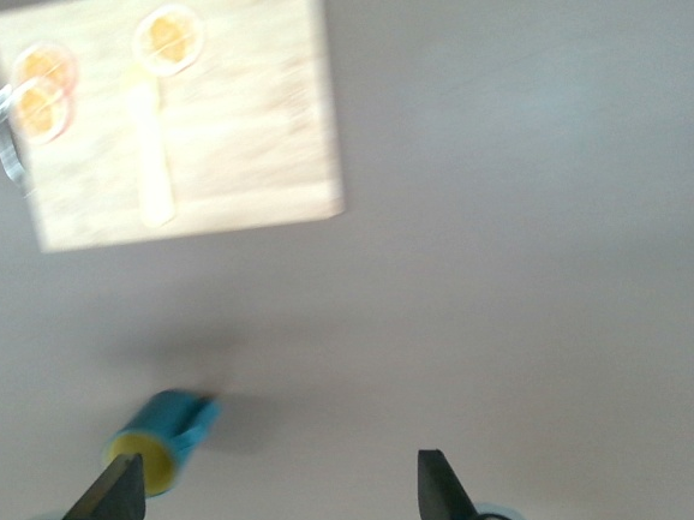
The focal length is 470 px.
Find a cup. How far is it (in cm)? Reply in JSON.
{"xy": [163, 432], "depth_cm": 47.5}
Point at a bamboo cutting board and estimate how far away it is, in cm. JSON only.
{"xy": [246, 117], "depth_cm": 45.4}
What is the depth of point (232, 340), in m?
0.534
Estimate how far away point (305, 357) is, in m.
0.531
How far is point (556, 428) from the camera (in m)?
0.518
